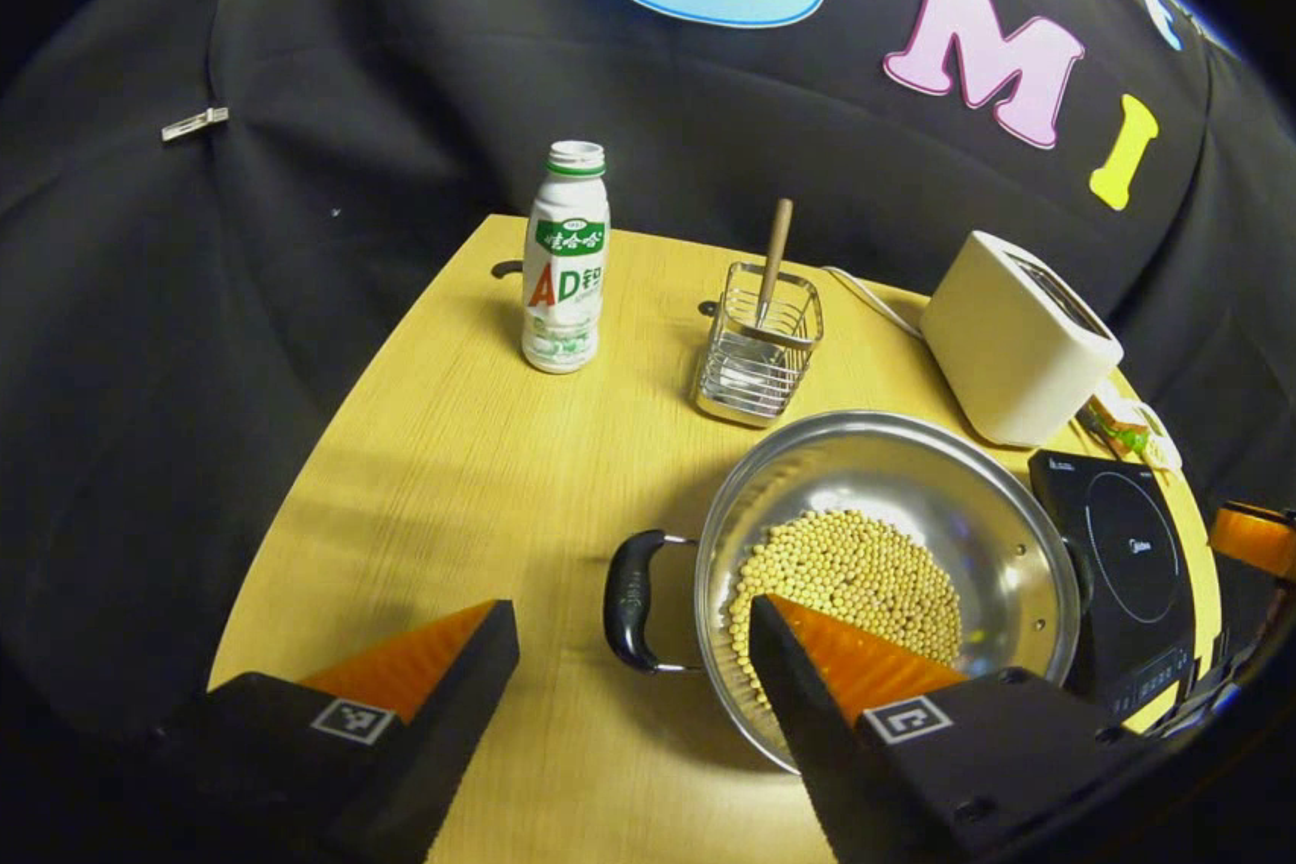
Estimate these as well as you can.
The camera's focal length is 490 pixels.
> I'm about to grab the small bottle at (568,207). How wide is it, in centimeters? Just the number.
5.6
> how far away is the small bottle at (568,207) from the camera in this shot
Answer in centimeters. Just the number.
29.7
